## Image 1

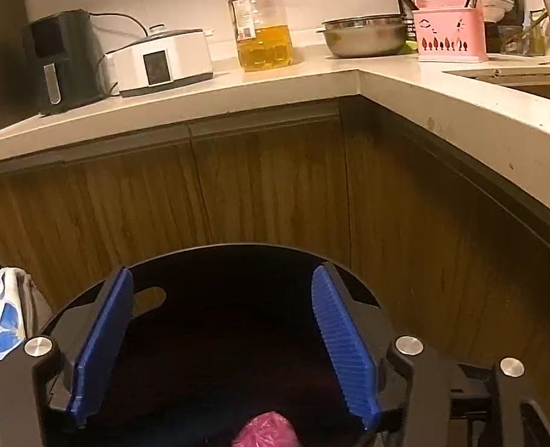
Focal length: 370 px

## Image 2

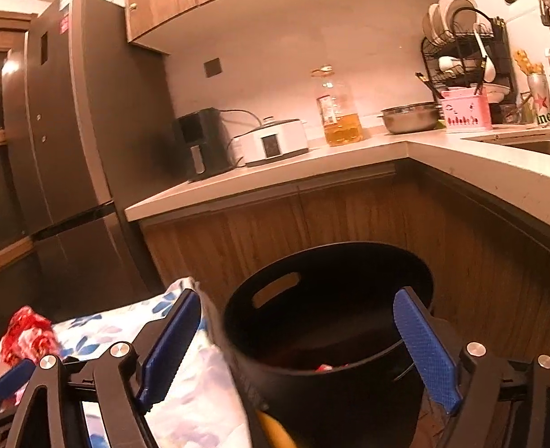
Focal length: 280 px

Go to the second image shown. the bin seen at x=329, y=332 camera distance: 0.384 m.
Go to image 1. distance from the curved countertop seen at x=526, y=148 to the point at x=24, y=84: 1.363 m.
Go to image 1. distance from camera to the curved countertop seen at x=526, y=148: 0.215 m.
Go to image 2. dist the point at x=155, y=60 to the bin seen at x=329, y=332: 1.495 m.
